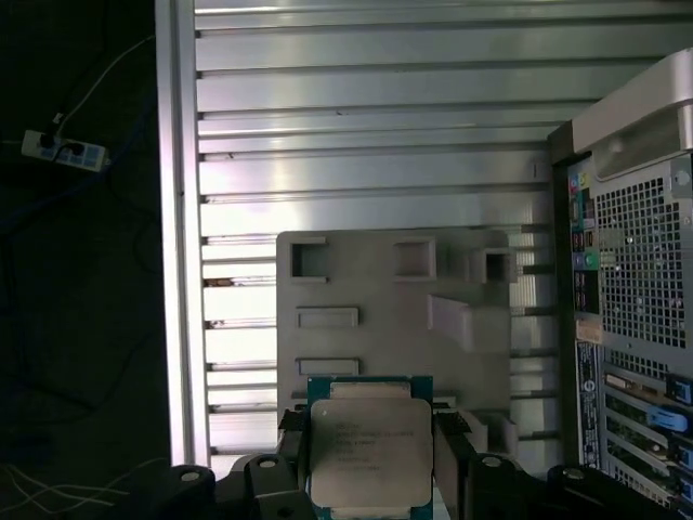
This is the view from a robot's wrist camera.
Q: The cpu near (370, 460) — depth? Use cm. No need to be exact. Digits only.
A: 14
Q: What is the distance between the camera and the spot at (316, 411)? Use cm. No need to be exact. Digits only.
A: 14
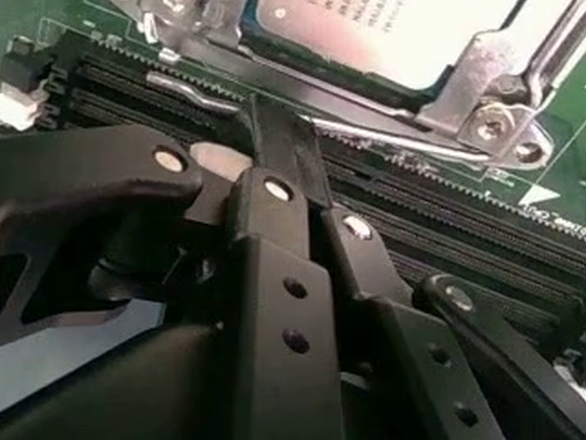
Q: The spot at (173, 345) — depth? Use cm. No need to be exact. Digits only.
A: 8
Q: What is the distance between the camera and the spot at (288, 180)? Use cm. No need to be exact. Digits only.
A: 13
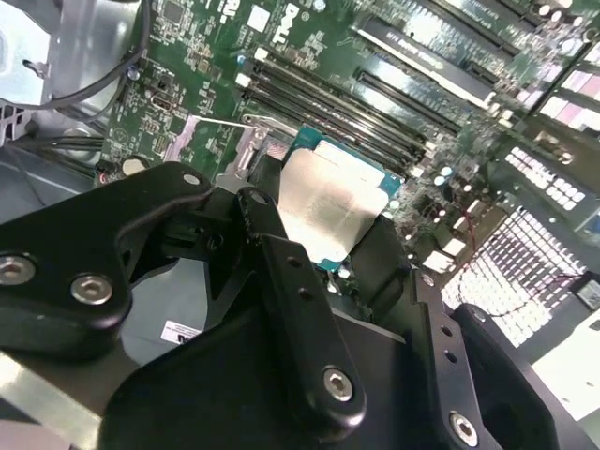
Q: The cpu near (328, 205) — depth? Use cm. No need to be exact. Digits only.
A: 14
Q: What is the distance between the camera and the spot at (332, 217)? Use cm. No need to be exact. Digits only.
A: 15
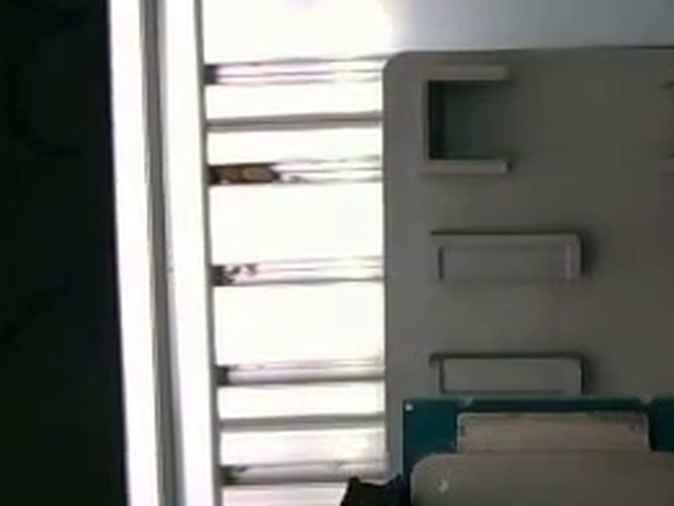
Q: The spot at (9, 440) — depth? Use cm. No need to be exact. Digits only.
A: 132
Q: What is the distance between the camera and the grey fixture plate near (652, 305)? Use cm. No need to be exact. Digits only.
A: 39
